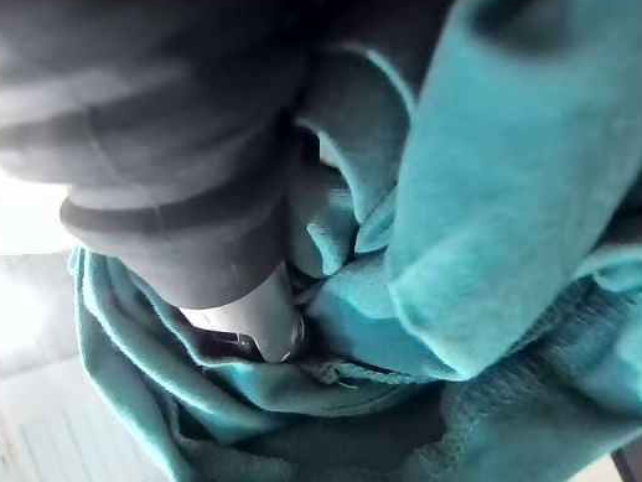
* **point 236,133 depth estimate:** 2.3 inches
* **point 284,473 depth estimate:** 3.6 inches
* **point 477,400 depth estimate:** 3.5 inches
* **point 190,262 depth estimate:** 2.6 inches
* **point 274,459 depth estimate:** 3.7 inches
* **point 539,364 depth estimate:** 3.3 inches
* **point 544,239 depth (from camera):** 2.6 inches
* **est. distance point 544,239 to point 274,459:** 3.2 inches
